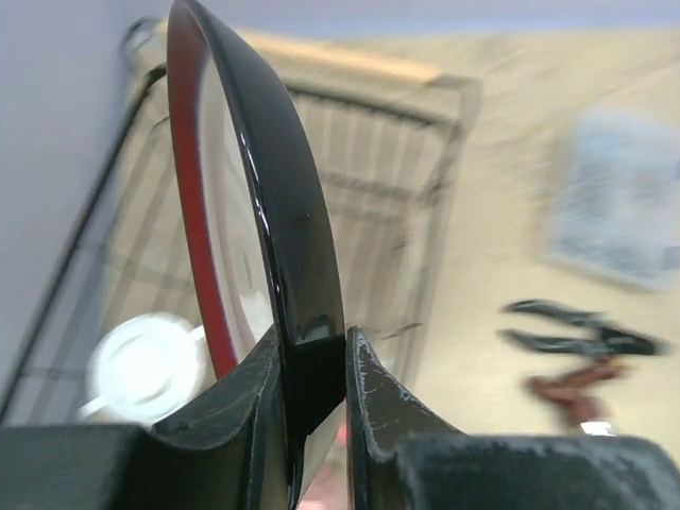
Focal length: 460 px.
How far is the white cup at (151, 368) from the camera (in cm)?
46.0
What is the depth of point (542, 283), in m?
0.53
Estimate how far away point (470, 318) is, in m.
0.52
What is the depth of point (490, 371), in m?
0.51
